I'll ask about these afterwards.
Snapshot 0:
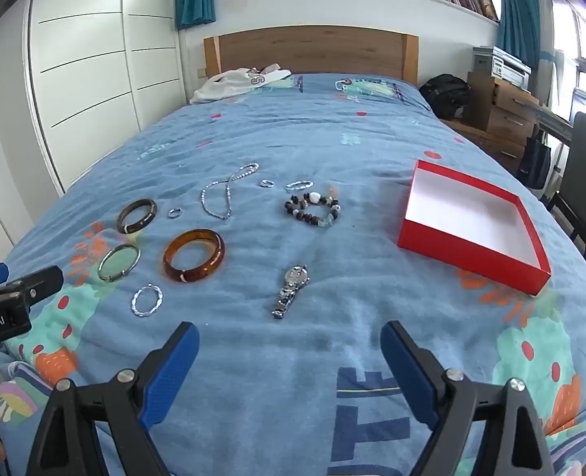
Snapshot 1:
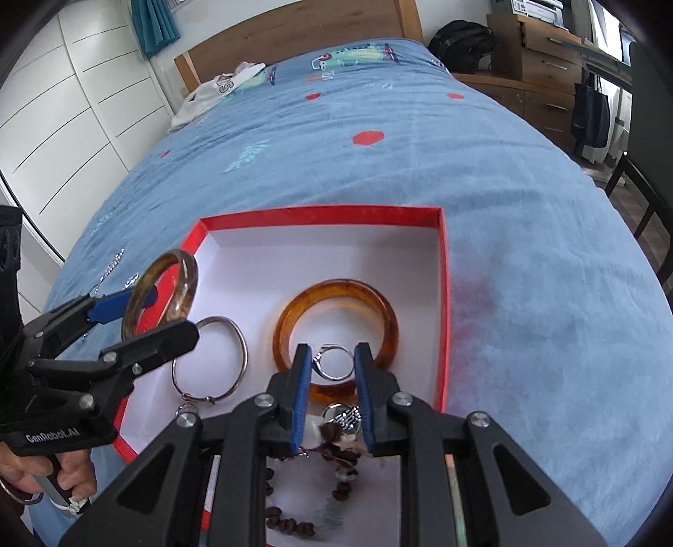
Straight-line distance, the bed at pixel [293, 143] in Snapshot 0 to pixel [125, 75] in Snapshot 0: 136.1 cm.
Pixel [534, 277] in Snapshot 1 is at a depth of 12.8 cm.
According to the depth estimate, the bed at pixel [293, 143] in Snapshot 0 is 51.7 cm from the camera.
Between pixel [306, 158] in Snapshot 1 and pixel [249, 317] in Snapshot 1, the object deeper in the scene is pixel [306, 158] in Snapshot 1.
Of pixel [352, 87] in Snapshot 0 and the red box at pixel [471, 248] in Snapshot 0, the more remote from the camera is pixel [352, 87] in Snapshot 0.
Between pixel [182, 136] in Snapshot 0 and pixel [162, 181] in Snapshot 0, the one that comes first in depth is pixel [162, 181] in Snapshot 0.
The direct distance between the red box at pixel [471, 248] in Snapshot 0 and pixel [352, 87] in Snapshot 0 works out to 128.6 cm.
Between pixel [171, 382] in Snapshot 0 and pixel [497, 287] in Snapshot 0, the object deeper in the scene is pixel [497, 287] in Snapshot 0.
